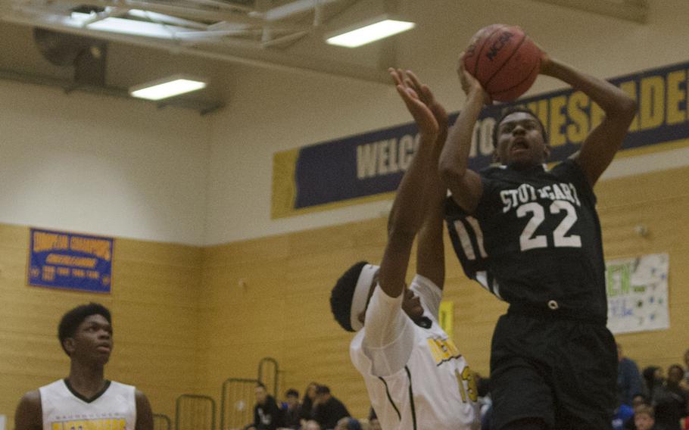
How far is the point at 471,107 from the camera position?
4.32 m

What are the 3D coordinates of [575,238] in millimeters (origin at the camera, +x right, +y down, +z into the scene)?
(797, 82, 4316)

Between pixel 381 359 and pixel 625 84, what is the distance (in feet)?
35.2

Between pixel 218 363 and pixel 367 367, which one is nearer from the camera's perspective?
pixel 367 367

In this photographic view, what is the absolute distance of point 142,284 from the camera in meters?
20.0

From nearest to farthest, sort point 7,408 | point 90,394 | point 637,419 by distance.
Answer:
1. point 90,394
2. point 637,419
3. point 7,408

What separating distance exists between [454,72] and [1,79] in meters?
7.01

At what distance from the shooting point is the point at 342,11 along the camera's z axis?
711 inches

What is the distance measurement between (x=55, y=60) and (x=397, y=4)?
5.29 metres

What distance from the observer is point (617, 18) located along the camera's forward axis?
14.4 m

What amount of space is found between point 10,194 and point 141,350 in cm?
322

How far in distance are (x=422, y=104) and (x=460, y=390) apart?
1.04m

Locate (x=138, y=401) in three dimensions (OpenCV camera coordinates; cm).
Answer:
(-97, 88, 589)

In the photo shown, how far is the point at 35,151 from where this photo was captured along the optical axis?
746 inches

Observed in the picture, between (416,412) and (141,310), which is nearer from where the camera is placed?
(416,412)

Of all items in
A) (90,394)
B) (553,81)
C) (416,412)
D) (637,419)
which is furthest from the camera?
(553,81)

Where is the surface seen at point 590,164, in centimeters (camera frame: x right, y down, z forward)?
(90, -19, 459)

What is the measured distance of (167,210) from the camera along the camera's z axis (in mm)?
20375

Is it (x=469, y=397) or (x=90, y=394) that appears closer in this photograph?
(x=469, y=397)

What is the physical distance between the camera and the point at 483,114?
1589cm

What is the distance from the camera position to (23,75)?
18.9 meters

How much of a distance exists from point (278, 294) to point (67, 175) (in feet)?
12.3

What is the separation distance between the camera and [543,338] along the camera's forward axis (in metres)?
4.21
